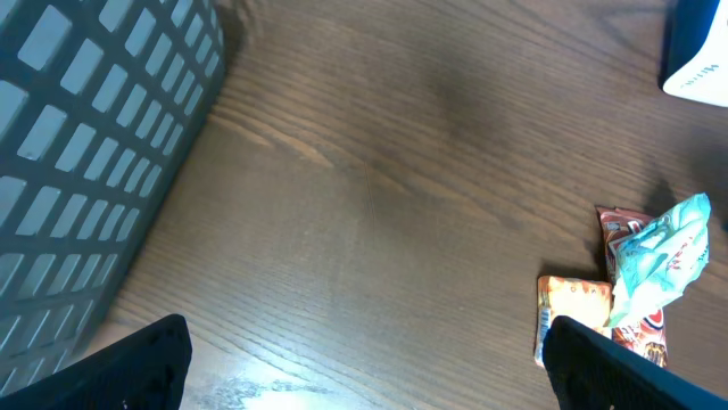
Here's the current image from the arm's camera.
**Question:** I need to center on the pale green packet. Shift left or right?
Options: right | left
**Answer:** right

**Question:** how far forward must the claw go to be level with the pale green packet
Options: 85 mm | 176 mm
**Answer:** 176 mm

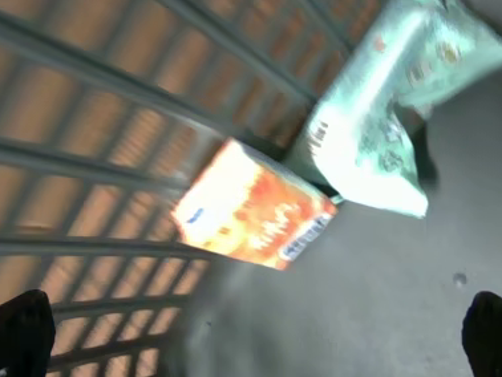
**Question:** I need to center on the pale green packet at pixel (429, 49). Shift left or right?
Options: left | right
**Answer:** right

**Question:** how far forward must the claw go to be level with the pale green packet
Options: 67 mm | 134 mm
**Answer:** 134 mm

